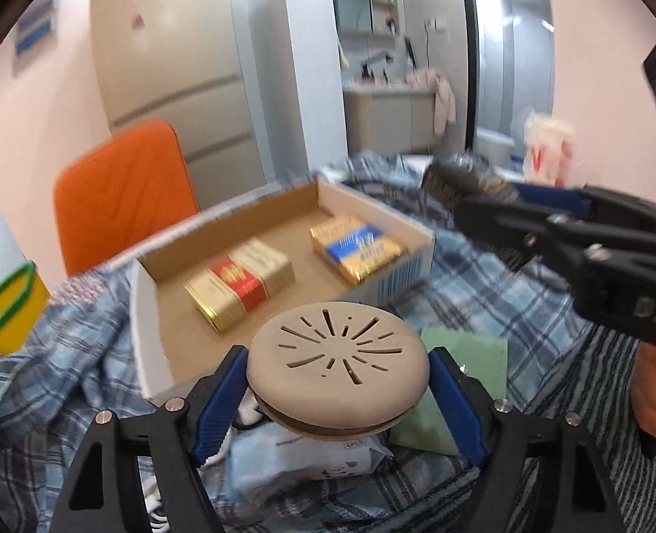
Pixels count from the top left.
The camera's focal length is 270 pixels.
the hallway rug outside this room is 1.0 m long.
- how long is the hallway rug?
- 1.0 m
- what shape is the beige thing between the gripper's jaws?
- round, like a thick disc
- If you stretched a string from the cardboard tray seen at <146, 335> straight to the spot at <542, 241>, how long would it be (cm)?
- The Euclidean distance from the cardboard tray seen at <146, 335> to the spot at <542, 241> measures 26.0 cm.
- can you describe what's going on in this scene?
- a gripper with blue-padded jaws is holding up a beige slotted object in front of a shallow cardboard box with two gold packs in it. the box sits on rumpled plaid fabric, along with a green item and a pale packet. behind it there's an orange chair and a sink area.
- distance from the red-and-gold pack seen at <240, 286> to the blue-and-gold pack seen at <360, 246> (cm)?
- The distance from the red-and-gold pack seen at <240, 286> to the blue-and-gold pack seen at <360, 246> is 11.3 cm.
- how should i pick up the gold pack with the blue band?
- grip it gently by its sides
- Check which of the red-and-gold pack seen at <240, 286> and the round beige slotted disc seen at <337, 358> is farther from the camera.
- Of the red-and-gold pack seen at <240, 286> and the round beige slotted disc seen at <337, 358>, the camera is farther from the red-and-gold pack.
